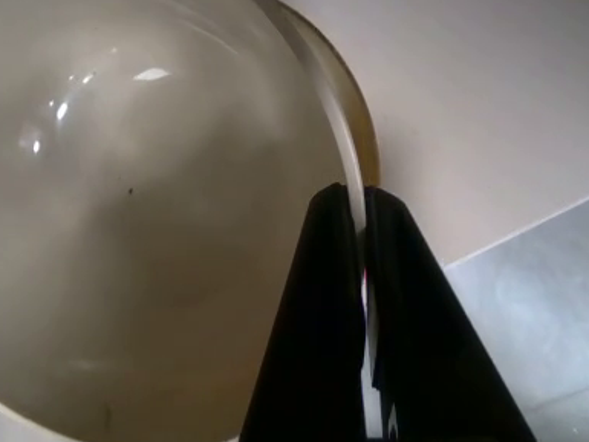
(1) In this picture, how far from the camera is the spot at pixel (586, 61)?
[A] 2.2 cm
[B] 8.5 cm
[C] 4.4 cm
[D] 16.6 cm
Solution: D
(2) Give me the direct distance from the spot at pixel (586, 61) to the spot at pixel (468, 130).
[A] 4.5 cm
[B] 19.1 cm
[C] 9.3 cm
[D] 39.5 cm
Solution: A
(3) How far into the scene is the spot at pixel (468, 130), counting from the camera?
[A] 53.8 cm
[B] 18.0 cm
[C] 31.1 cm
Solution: B
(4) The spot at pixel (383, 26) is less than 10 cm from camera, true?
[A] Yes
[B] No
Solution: B
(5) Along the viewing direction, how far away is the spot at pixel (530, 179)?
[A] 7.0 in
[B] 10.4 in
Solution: A
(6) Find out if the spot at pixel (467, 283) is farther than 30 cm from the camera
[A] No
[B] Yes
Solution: B
